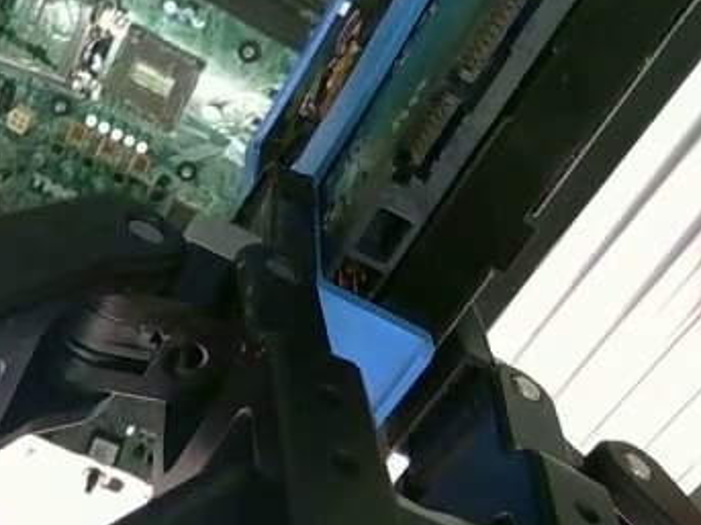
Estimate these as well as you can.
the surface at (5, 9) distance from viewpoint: 40.4 centimeters
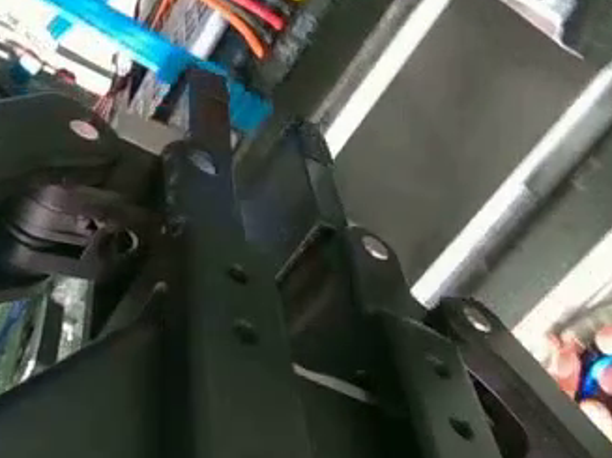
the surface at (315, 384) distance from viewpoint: 9.2 centimeters
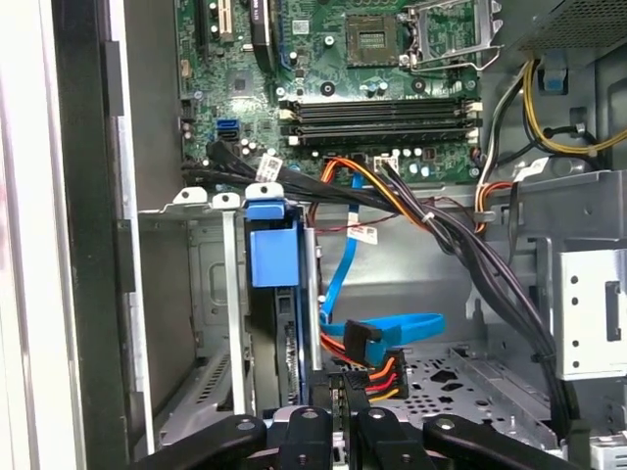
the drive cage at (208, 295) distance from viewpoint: 33.3 centimeters
